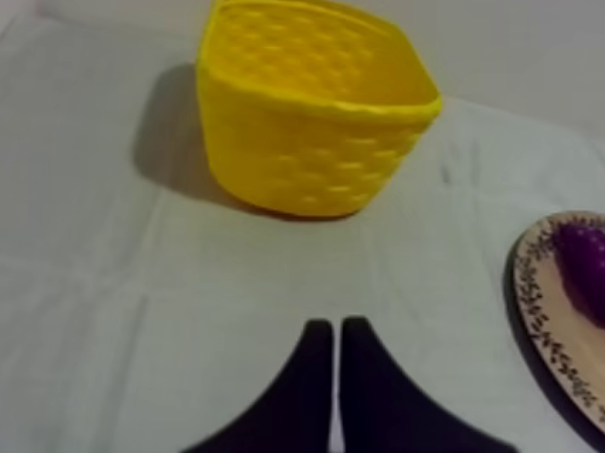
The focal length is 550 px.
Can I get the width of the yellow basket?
~16.7 cm.

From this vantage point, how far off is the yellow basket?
~35.8 cm.

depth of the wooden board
~39.6 cm.

